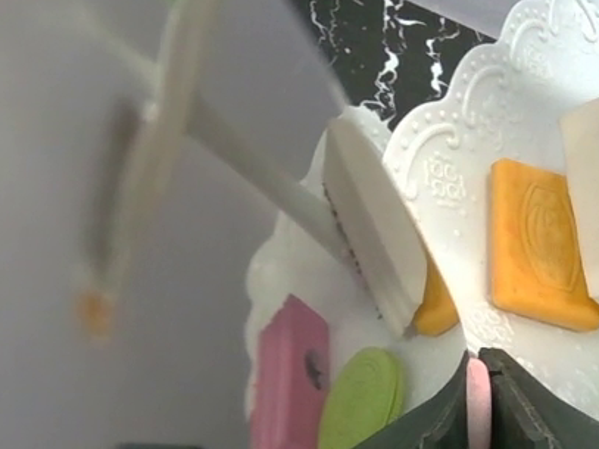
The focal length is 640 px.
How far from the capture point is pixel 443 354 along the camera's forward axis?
0.176 metres

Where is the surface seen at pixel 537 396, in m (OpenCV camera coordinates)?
(0.039, 0.028, 0.099)

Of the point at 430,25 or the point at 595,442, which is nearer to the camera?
the point at 595,442

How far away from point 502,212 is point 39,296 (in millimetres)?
192

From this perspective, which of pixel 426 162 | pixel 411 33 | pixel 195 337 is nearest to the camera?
pixel 426 162

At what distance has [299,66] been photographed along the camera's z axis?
0.409 meters

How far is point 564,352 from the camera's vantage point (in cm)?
17.3

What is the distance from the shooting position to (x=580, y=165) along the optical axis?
7.65 inches

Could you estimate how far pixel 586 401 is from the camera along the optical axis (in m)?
0.167

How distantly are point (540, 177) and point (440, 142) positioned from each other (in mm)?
36

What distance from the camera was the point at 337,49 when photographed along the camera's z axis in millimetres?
429

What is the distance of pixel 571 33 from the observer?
0.827ft

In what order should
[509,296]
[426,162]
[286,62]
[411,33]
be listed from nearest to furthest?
1. [509,296]
2. [426,162]
3. [286,62]
4. [411,33]

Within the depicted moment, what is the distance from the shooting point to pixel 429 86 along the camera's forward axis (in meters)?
0.431

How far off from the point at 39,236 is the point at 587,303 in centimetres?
22.7

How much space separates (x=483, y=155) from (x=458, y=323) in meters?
0.063

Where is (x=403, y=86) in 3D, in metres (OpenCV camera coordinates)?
(0.070, -0.091, 0.425)

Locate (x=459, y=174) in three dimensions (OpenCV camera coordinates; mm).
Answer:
(51, -16, 198)

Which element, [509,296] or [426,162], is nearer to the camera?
[509,296]

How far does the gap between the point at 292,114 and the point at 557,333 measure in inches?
9.57

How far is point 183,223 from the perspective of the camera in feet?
1.052

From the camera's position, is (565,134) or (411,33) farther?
(411,33)

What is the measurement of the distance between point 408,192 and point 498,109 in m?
0.056
